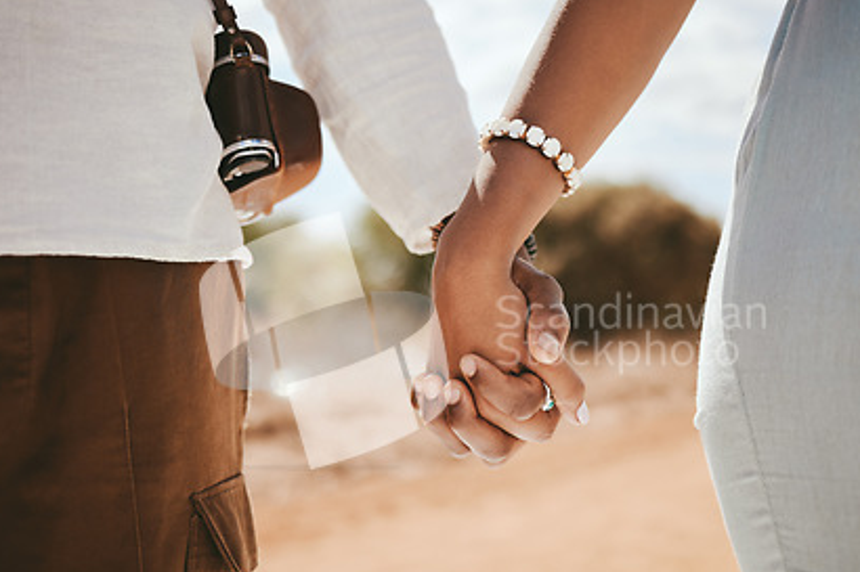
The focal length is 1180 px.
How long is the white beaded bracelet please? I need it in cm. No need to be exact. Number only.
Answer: 7
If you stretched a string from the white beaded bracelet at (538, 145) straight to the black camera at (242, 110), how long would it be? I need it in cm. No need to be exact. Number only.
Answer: 22
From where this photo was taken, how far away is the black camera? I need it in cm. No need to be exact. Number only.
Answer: 85
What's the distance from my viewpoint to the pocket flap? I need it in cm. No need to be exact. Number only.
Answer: 81
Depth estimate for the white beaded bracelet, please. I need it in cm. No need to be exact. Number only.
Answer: 79
